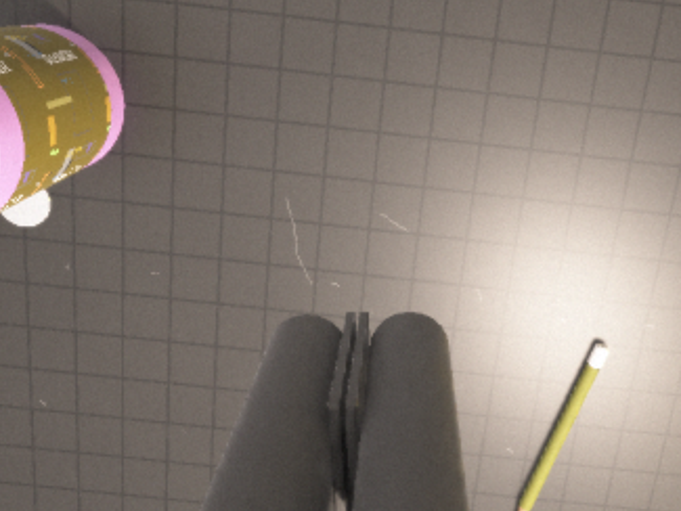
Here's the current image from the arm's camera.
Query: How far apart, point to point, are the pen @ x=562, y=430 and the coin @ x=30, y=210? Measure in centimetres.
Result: Close to 28.2 centimeters.
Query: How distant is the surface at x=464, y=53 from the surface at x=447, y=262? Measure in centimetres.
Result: Roughly 10.0 centimeters in a straight line.
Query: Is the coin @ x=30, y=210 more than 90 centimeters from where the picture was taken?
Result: no
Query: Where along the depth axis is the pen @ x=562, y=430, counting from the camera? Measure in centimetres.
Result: The depth is 37.5 centimeters.
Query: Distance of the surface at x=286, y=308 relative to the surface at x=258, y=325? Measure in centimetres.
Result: ~1.7 centimeters
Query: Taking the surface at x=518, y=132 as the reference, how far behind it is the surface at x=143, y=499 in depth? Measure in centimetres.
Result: Close to 8.7 centimeters.
